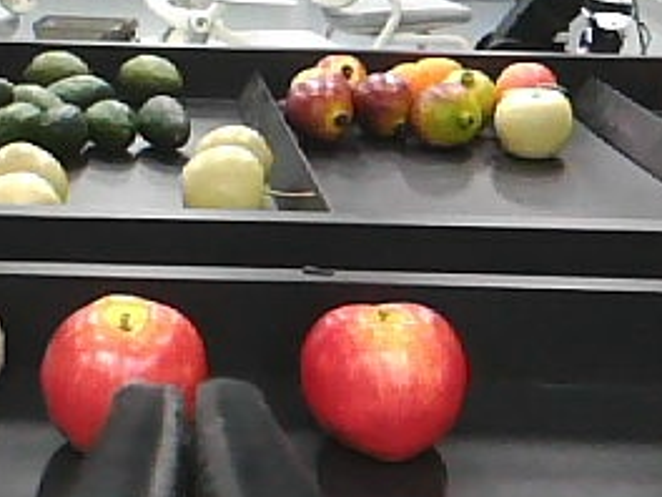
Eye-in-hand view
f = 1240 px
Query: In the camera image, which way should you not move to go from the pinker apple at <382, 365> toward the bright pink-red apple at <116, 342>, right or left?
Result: Right
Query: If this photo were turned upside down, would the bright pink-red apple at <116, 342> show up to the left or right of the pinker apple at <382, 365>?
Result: Right
